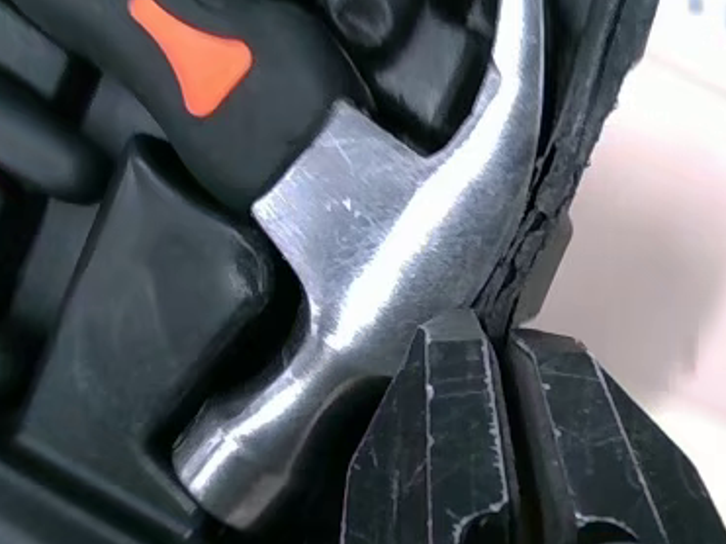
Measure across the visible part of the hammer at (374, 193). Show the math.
Real size: about 3.5 cm
Edges: (310, 145), (487, 278)
Size in the image = sqrt((487 - 310)^2 + (278 - 145)^2) = 221 px
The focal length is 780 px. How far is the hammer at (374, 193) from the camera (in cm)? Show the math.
Depth = focal length * real size / size in the image = 780 * 3.5 / 221 = 12.4 cm
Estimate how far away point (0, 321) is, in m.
0.143
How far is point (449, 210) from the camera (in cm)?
12.1
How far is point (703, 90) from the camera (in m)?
0.256
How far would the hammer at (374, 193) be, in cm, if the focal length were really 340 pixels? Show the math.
Depth = focal length * real size / size in the image = 340 * 3.5 / 221 = 5.4 cm
